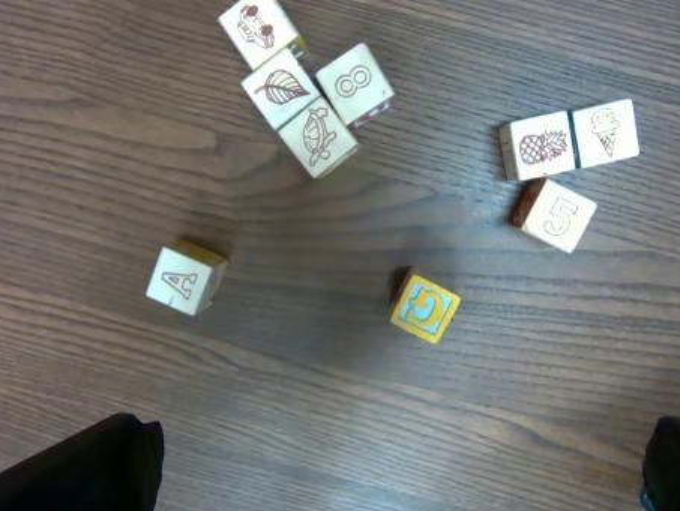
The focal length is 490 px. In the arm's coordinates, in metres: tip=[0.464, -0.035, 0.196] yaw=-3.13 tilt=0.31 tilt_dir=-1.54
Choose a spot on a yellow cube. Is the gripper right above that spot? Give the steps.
Yellow cube: pixel (428, 302)
Spot straight below the gripper: (386, 278)
Offset right in the image ≈ 0.023 m
Offset up in the image ≈ -0.008 m
Image right, in the arm's axes = (cos(yaw), sin(yaw)) = (cos(-3.13), sin(-3.13)) = (-1.000, -0.012)
Image up, in the arm's axes = (-sin(yaw), cos(yaw)) = (0.012, -1.000)
Move = offset right * image right + offset up * image up = 0.023 * (-1.000, -0.012) + (-0.008) * (0.012, -1.000) = (-0.023, 0.008) m
New position = tip + move = (0.464, -0.035) + (-0.023, 0.008) = (0.441, -0.027) m
Distance to move = sqrt((-0.023)^2 + 0.008^2) = 0.024 m
Lined up (within 0.02 m)? 0.024 >= 0.02, so no
